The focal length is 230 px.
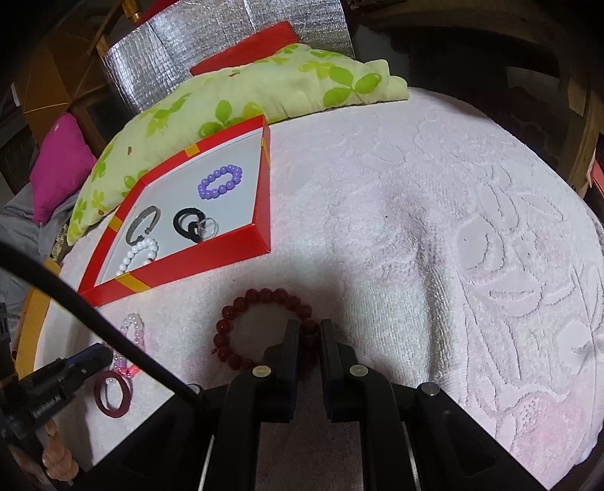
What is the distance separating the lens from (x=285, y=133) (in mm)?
308

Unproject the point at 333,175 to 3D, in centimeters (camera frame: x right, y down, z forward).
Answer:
(2.6, -8.8, 21.2)

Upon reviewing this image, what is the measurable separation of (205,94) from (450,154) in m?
0.396

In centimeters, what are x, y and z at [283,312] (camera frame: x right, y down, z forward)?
(-1.4, 2.9, 13.9)

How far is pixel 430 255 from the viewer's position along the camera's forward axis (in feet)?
0.446

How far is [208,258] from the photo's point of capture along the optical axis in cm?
16.4

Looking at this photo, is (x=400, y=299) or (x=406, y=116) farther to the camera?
(x=406, y=116)

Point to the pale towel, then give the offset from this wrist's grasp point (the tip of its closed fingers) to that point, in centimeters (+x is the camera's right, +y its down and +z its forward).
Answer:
(453, 226), offset (10.7, -6.5, 1.6)

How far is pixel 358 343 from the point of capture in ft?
0.385

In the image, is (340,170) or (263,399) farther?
(340,170)

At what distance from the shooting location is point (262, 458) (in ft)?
0.297

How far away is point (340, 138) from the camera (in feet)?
0.856

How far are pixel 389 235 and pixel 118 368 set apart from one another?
0.249 meters

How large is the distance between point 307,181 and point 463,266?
6.23 inches

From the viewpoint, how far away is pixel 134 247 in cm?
22.2

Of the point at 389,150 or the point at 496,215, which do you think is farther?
the point at 389,150

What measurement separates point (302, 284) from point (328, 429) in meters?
0.089

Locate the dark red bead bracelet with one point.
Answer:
[239,309]

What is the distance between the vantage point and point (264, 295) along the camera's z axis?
14.6 cm
